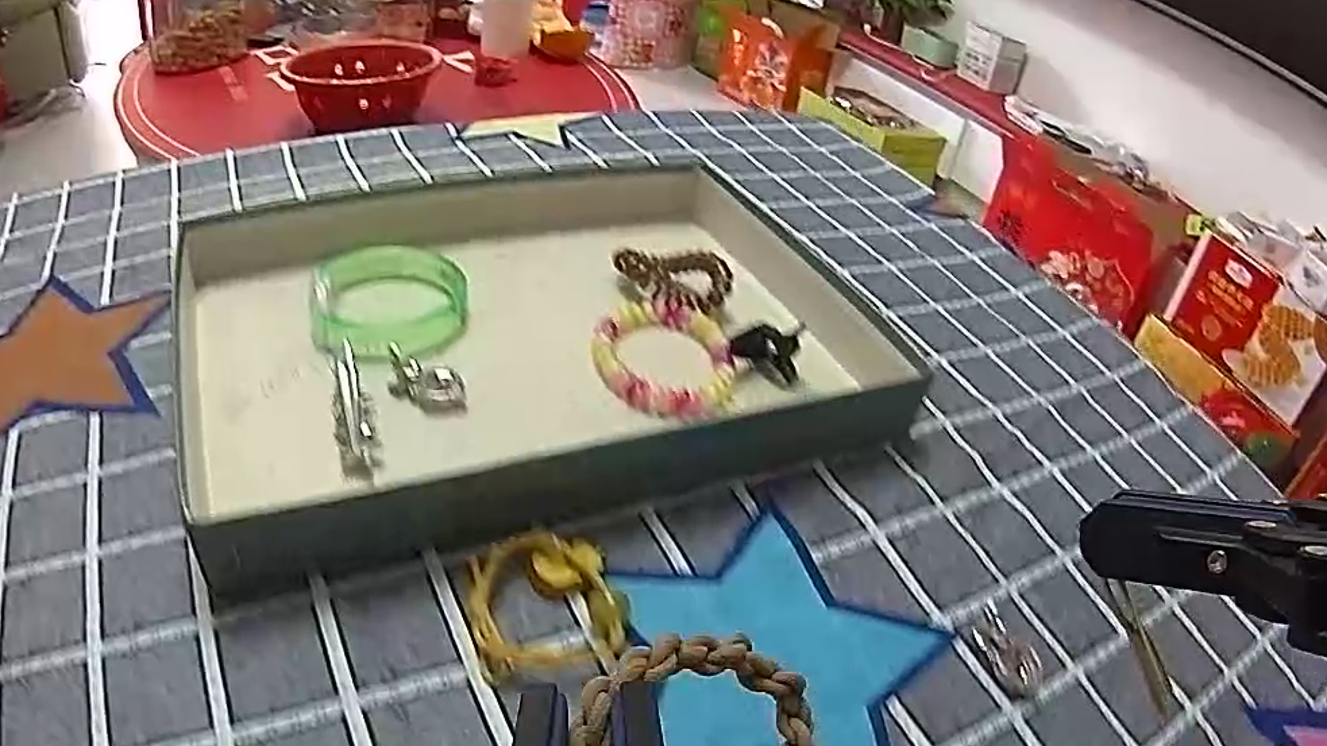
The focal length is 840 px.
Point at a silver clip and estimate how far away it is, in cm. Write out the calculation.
Position in the image: (435, 390)
Endpoints: (392, 370), (466, 402)
Size in pixels = √((466 - 392)² + (402 - 370)²) = 81 px
Real size ≈ 3.3 cm
Distance from the camera = focal length × real size / size in pixels = 840 × 3.3 / 81 = 34.2 cm
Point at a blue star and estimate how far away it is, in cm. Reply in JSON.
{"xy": [855, 657], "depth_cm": 25.9}
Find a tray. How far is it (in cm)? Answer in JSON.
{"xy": [616, 456], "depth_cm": 27.5}
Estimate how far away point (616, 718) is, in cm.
11.1
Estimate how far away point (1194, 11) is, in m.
1.226
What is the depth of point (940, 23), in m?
2.029
